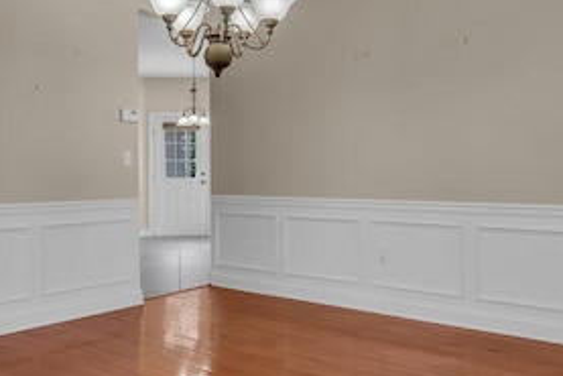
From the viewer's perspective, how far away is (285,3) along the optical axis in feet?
9.53

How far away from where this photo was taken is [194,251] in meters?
8.61

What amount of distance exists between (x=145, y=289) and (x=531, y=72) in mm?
3759

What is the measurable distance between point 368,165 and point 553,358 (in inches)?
77.3

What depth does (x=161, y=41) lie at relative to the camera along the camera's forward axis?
26.1ft

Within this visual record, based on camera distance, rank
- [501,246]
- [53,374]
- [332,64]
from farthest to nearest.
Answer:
[332,64]
[501,246]
[53,374]

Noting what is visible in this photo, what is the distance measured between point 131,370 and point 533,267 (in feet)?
9.09

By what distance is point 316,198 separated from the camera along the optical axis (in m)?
5.58

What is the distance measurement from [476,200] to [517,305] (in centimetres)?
77

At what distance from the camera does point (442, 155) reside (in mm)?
4906

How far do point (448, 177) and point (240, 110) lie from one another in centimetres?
214

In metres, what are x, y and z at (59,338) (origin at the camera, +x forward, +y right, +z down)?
(4.17, -1.52, 1.03)

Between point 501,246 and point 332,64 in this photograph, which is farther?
point 332,64

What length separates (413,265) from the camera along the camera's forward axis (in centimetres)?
502

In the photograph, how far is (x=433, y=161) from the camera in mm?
4949

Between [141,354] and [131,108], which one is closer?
[141,354]

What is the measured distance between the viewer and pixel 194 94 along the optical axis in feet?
34.0

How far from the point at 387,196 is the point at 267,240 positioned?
1.28 metres

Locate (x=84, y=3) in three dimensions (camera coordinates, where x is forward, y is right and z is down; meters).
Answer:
(4.84, -1.59, -1.49)

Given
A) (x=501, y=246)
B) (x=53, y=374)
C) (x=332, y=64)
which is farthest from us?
(x=332, y=64)

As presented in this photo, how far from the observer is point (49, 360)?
3.69m

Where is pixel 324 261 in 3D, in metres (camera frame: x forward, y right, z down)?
(5.52, 0.35, 0.63)

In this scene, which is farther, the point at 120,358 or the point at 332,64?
the point at 332,64
